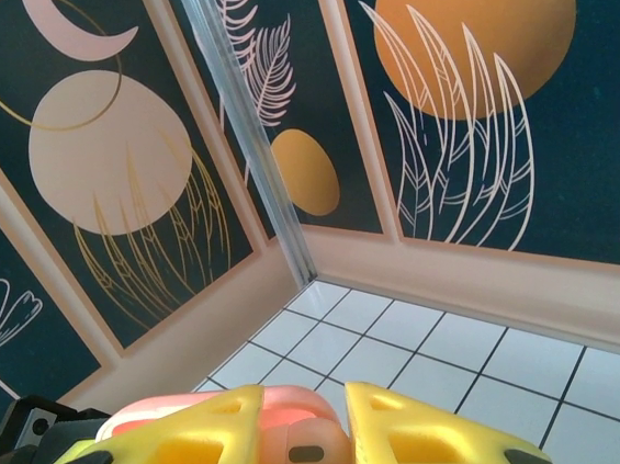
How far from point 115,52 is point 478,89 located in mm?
533

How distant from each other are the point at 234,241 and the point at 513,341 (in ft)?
1.70

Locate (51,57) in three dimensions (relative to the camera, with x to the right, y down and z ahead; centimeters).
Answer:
(-36.8, -24.8, 60.7)

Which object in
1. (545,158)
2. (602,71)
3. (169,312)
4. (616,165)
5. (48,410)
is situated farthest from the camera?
(169,312)

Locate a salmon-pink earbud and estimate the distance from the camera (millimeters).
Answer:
(303, 456), 88 millimeters

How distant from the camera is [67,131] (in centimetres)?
63.1

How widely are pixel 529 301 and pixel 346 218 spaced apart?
33.5 centimetres

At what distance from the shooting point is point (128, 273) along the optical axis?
0.71 m

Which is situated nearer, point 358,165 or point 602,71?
point 602,71

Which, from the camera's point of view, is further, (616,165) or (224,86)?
(224,86)

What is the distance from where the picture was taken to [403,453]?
0.07 metres

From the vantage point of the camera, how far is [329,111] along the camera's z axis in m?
0.70

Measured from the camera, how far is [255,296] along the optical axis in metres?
0.90

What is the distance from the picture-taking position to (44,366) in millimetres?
632

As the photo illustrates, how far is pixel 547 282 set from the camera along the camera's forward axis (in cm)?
60.4

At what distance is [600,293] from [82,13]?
81.4 cm

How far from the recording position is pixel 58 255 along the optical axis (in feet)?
2.09

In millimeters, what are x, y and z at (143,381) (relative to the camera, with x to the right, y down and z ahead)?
(-293, 262, 740)
